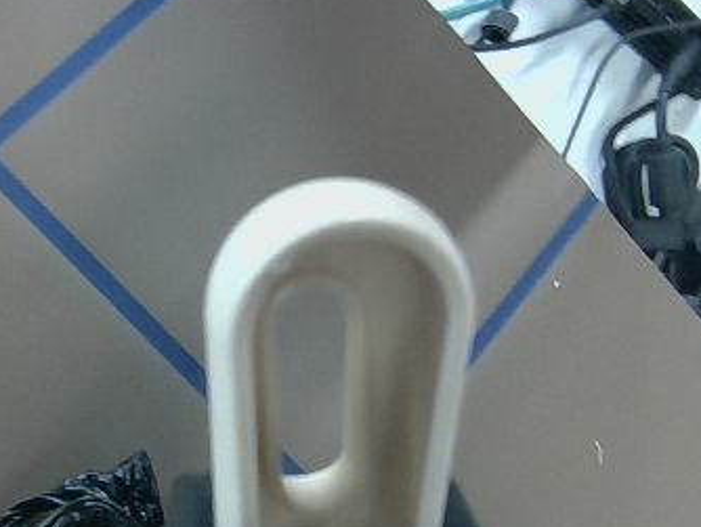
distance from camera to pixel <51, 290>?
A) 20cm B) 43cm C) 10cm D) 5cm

B) 43cm

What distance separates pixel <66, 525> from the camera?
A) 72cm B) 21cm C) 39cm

C) 39cm

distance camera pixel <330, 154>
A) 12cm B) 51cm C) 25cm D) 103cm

B) 51cm

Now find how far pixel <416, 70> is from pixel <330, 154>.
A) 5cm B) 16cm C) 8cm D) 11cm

C) 8cm

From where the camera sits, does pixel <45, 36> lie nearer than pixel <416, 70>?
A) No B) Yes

B) Yes

